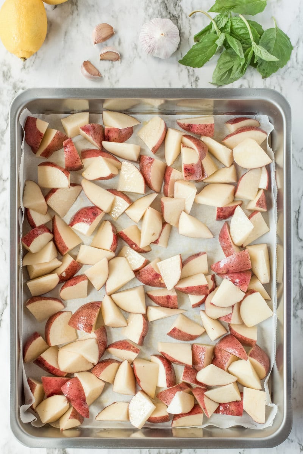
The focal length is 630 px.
[INFO] width (the basil leaf located at (275, 50)): 3.6 cm.
[INFO] width (the metal baking sheet): 30.7 cm.
[INFO] width (the cut red potato located at (64, 236)): 2.5 cm.
[INFO] the cut red potato located at (64, 236) maximum length: 4.4 cm.
